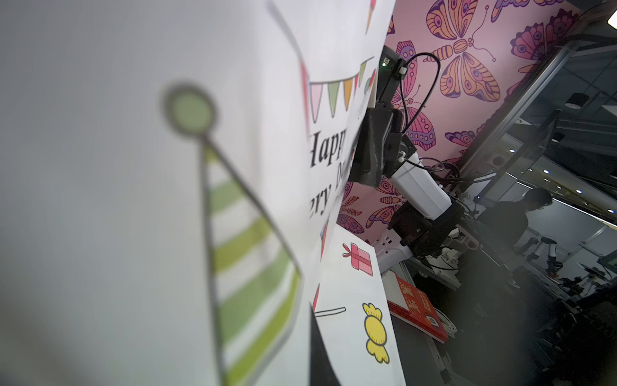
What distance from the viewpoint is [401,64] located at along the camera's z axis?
0.262m

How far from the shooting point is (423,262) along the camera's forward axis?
45.63 inches

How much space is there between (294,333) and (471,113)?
0.765 m

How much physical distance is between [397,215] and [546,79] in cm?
49.5

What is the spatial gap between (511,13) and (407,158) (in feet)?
1.748

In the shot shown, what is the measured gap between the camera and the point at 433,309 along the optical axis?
85.6 centimetres

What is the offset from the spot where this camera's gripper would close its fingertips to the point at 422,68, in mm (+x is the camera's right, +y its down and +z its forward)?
(340, -360, 497)

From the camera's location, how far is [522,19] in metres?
0.528

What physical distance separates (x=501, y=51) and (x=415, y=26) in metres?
0.225

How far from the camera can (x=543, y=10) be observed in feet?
1.696

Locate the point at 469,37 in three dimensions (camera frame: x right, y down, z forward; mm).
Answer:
(440, -364, 555)

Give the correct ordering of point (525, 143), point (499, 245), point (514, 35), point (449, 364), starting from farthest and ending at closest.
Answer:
point (449, 364)
point (499, 245)
point (514, 35)
point (525, 143)

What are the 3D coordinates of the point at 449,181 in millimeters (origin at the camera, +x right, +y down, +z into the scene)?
(457, -22, 652)

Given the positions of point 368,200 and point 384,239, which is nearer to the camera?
point 384,239

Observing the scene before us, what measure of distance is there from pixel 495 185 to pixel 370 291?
1.503 feet

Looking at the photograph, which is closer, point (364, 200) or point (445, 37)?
point (445, 37)

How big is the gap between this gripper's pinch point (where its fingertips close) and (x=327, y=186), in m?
0.067

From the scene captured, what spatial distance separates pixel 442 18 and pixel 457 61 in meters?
0.109

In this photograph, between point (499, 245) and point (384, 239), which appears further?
point (499, 245)

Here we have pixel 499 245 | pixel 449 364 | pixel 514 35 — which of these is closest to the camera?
pixel 514 35

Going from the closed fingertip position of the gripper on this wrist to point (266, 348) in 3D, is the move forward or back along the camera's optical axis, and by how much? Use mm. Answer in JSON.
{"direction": "back", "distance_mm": 23}

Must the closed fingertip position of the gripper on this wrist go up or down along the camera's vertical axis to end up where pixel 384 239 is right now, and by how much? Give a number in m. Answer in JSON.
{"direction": "down", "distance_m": 0.058}

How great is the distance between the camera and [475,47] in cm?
55.9

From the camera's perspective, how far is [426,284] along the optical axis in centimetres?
119.1

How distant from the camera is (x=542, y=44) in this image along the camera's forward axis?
0.536m

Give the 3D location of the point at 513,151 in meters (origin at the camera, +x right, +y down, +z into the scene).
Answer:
(0.584, -0.096, 0.587)

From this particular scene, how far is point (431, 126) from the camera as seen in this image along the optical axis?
63.5cm
